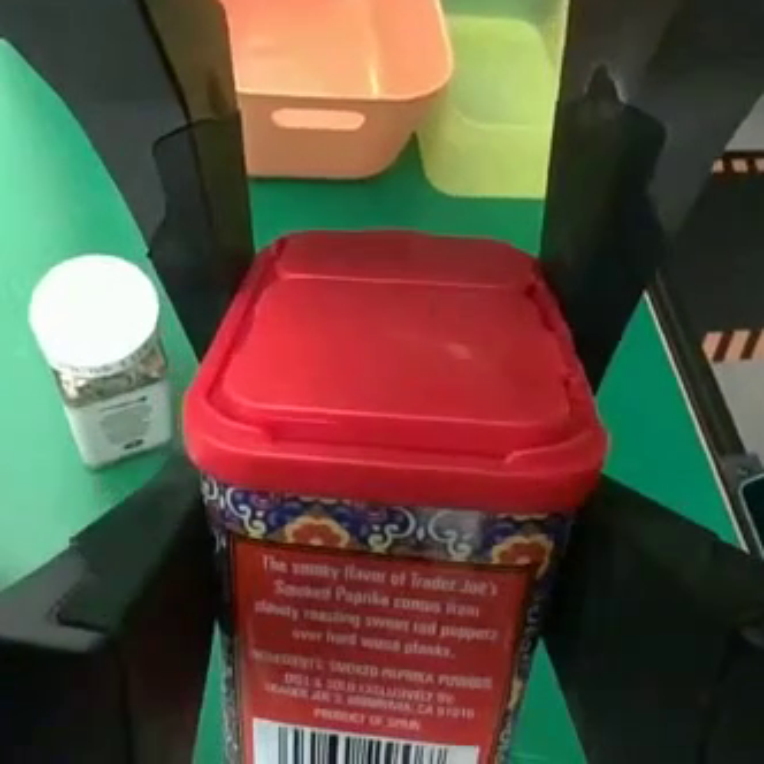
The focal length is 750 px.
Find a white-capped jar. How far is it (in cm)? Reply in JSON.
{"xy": [93, 304], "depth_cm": 26.6}
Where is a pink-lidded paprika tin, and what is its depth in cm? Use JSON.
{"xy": [394, 433], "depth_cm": 7.8}
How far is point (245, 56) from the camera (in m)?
0.481
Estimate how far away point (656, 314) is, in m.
0.433
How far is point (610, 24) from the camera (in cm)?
10.0
